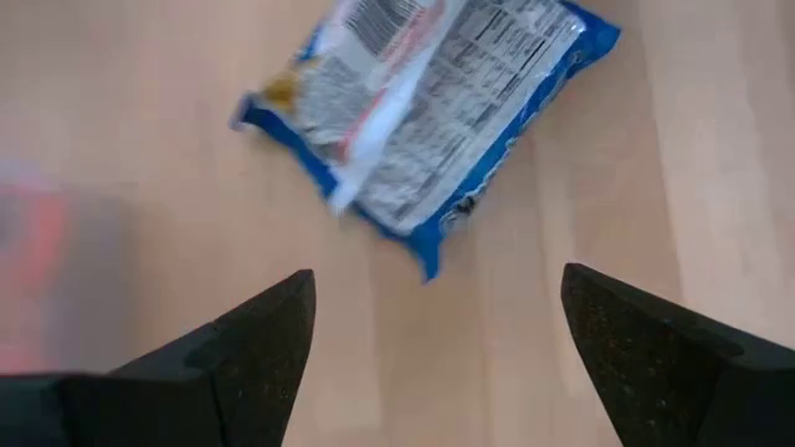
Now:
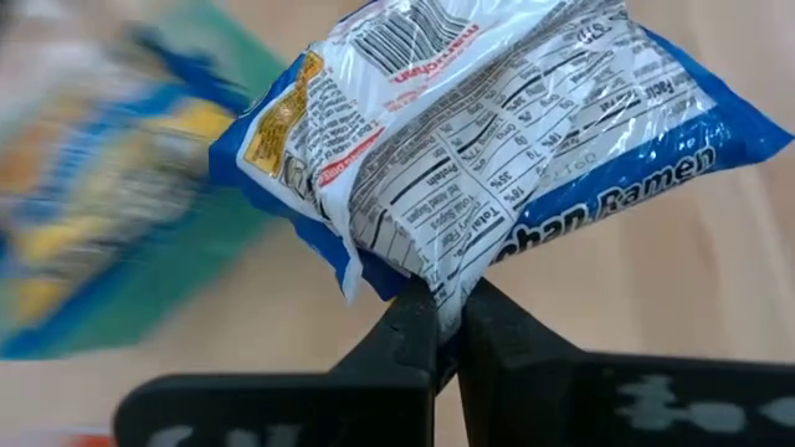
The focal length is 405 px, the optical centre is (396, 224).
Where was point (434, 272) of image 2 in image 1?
moved
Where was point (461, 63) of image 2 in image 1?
out of view
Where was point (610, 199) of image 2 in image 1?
moved
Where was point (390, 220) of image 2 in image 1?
moved
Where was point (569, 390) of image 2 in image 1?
on the gripper
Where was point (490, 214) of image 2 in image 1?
moved
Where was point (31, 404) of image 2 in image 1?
out of view
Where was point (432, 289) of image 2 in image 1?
on the gripper
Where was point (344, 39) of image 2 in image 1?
moved
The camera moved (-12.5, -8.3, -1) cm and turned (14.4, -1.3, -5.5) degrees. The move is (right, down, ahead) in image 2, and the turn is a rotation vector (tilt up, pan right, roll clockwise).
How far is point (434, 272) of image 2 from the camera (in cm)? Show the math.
Match in image 1: it moved, so can't triangulate
Depth ≈ 9.1 cm
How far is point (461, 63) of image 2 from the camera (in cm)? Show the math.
Match in image 1: out of view, so can't triangulate
Depth ≈ 10.1 cm
